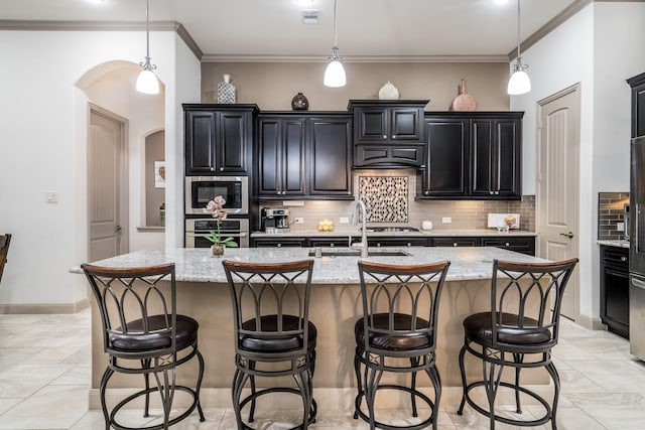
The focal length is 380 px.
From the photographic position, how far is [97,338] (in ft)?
7.81

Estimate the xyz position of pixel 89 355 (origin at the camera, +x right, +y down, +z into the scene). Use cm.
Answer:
(-199, 120, 321)

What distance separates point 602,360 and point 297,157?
3.69 metres

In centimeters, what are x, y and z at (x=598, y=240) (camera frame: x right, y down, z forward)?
(275, 25, 377)

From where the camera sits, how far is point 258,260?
2.53 meters

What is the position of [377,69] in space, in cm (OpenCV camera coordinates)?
(77, -203, 528)

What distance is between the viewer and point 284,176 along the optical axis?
15.9 feet

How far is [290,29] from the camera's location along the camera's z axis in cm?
445

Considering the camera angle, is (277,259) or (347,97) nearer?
(277,259)

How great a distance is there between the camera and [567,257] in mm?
4160

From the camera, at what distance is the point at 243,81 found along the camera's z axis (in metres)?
5.25

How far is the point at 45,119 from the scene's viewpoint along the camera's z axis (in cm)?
426

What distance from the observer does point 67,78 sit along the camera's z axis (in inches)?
169

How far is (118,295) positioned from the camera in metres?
2.39

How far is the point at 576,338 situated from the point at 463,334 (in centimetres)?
195

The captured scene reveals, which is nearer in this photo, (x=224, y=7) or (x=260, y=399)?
(x=260, y=399)

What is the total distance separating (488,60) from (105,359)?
5602 millimetres

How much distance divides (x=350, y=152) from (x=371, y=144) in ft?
0.94

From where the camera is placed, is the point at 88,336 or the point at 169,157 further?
the point at 169,157

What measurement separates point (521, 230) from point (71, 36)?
19.7ft

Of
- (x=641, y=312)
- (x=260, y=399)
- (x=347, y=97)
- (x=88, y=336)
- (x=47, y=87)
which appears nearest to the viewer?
(x=260, y=399)

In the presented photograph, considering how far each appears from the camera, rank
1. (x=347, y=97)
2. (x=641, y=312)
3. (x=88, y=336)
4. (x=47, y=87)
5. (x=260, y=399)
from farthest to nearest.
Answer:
(x=347, y=97)
(x=47, y=87)
(x=88, y=336)
(x=641, y=312)
(x=260, y=399)

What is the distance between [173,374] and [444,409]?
166 centimetres
